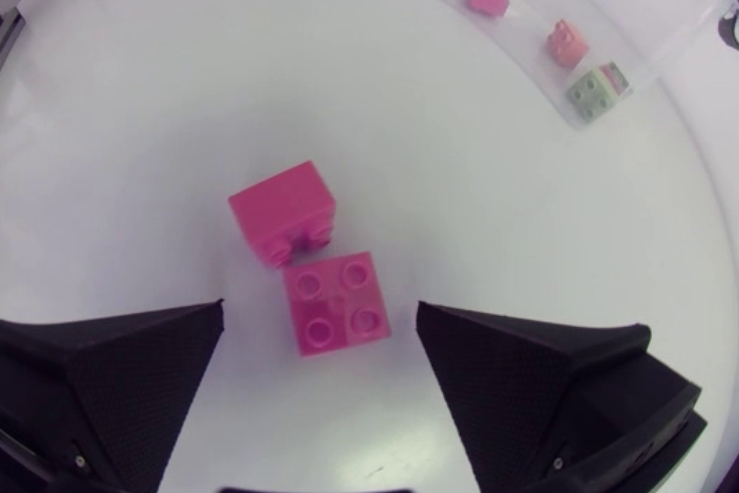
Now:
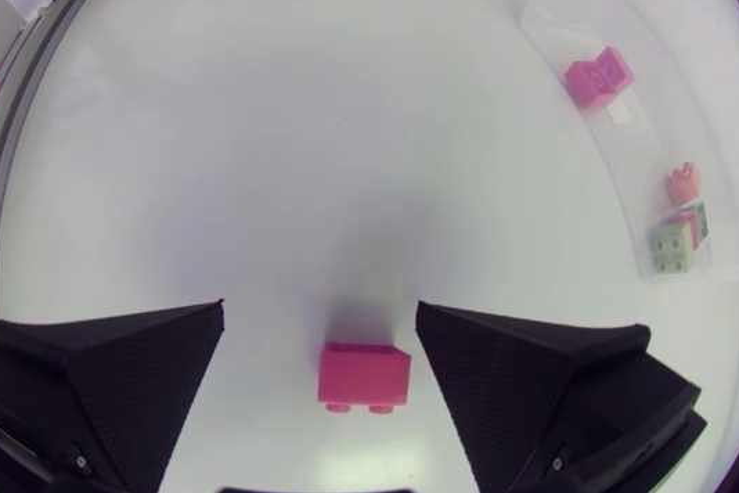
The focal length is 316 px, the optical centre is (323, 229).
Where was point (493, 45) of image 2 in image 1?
out of view
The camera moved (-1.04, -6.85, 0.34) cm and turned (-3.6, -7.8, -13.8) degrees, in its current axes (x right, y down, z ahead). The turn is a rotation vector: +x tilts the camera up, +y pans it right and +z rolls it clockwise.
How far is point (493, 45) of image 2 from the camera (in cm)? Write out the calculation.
Match in image 1: out of view, so can't triangulate
Depth by eye: about 17.4 cm
